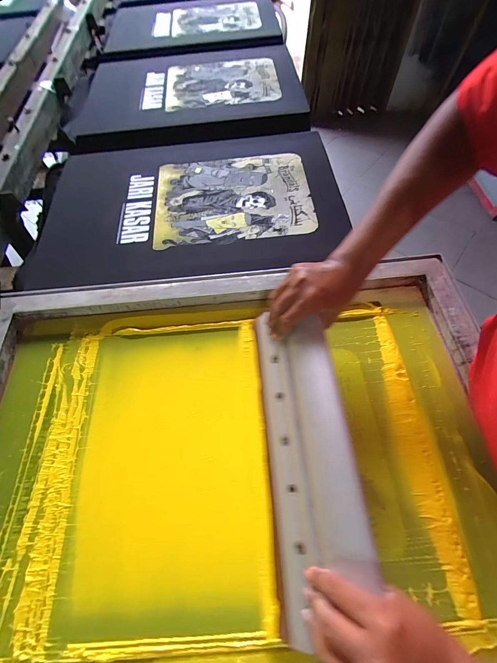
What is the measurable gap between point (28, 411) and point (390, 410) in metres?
0.50

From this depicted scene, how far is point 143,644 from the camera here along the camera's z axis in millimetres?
288

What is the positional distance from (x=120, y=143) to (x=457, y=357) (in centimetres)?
89.9

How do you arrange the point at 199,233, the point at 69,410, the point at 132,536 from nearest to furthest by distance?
the point at 132,536
the point at 69,410
the point at 199,233

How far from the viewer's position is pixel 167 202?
1.942 feet

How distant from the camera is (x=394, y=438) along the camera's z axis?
1.193ft

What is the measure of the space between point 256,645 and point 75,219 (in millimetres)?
742

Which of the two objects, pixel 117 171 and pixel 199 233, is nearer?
pixel 199 233

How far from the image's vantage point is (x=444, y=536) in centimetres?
31.4

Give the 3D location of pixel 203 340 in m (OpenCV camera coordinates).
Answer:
(-0.069, 0.014, 0.437)

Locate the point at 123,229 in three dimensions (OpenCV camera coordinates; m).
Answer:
(-0.245, -0.200, 0.559)

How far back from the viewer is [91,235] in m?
0.57

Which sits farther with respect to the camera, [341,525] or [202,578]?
[202,578]

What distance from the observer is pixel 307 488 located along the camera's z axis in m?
0.30

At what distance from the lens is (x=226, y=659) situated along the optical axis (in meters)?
0.28

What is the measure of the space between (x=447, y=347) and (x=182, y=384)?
38.4 centimetres

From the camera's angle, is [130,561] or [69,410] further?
[69,410]

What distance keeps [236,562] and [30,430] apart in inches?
12.41

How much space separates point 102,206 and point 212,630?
27.50 inches

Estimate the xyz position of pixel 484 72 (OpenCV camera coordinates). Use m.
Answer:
(0.227, -0.249, 0.275)

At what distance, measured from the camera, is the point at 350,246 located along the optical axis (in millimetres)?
366

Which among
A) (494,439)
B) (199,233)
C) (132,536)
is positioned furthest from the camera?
(199,233)

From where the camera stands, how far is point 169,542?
12.83 inches
